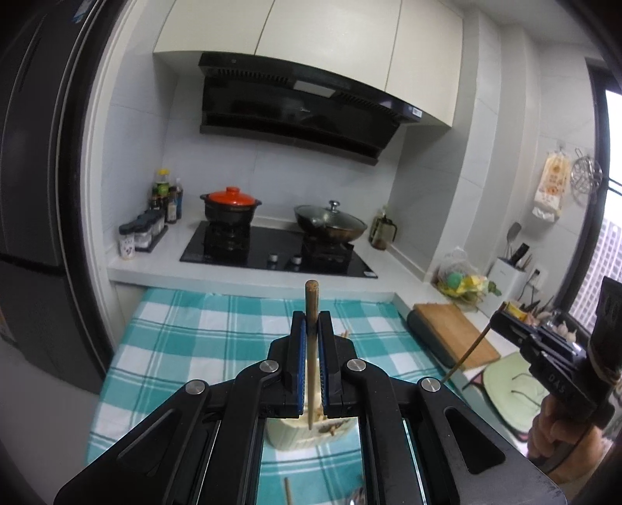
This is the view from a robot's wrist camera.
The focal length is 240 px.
- What's the camera depth reading for the spot at (355, 96)? Round it. Write numbers in words.
- seventy-five centimetres
- Please estimate how far the spot at (115, 236) lies from the spot at (355, 96). Round it. Write numbers in words.
- one hundred centimetres
- Along the viewing direction, how far away is the spot at (462, 331)? Round it. Write numbers in words.
- sixty-six centimetres
- Which is the closer of the two, the spot at (115, 236) or the spot at (292, 178)?
- the spot at (115, 236)
